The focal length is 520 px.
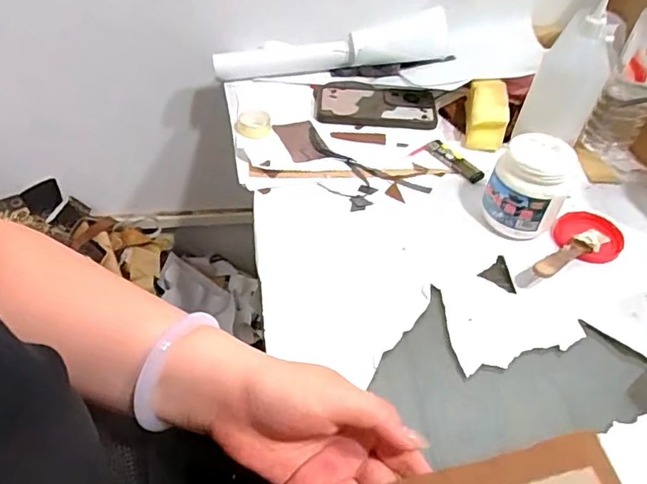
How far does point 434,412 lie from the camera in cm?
44.1

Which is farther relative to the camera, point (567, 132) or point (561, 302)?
point (567, 132)

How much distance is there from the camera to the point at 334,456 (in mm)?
339

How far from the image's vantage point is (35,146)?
0.891 metres

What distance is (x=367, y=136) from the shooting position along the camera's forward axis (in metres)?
0.687

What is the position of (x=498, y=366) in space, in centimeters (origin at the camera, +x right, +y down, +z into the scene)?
(15.3, 10.9, 45.9)

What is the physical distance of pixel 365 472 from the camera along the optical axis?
33.7cm

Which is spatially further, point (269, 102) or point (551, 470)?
point (269, 102)

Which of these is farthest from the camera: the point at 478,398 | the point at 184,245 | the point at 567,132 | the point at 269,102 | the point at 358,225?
the point at 184,245

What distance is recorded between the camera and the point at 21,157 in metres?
0.911

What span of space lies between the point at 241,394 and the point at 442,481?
0.427ft

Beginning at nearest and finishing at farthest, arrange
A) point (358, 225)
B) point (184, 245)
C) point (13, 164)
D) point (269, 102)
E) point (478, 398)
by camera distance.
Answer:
1. point (478, 398)
2. point (358, 225)
3. point (269, 102)
4. point (13, 164)
5. point (184, 245)

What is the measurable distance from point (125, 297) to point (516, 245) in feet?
1.301

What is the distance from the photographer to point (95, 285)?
382 mm

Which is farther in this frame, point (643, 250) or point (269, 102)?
point (269, 102)

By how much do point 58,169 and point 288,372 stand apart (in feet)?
2.531

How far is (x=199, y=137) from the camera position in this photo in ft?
2.956

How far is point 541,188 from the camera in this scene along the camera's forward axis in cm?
51.2

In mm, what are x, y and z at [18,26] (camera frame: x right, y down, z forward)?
(-409, -289, 702)

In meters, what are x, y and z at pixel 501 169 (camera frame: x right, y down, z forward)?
(0.184, -0.075, 0.544)

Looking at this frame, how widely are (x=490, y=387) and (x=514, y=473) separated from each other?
0.151 m

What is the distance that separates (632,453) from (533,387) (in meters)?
0.085

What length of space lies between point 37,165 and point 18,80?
0.178 metres
